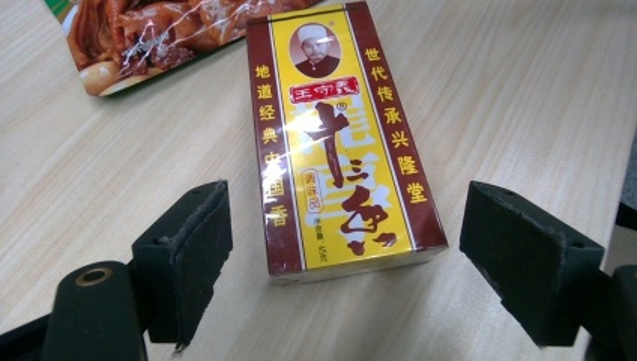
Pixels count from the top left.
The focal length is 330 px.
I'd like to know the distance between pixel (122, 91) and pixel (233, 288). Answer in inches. Straight line: 4.7 inches.
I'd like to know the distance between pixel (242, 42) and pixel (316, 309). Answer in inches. Straight line: 5.6 inches.
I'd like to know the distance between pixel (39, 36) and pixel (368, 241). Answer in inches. Straight line: 8.7 inches.
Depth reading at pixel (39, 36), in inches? Depth: 7.4 inches.
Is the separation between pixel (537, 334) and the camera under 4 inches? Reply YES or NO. YES
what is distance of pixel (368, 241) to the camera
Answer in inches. It's about 4.2 inches away.
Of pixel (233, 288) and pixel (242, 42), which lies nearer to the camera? Pixel (233, 288) sits closer.
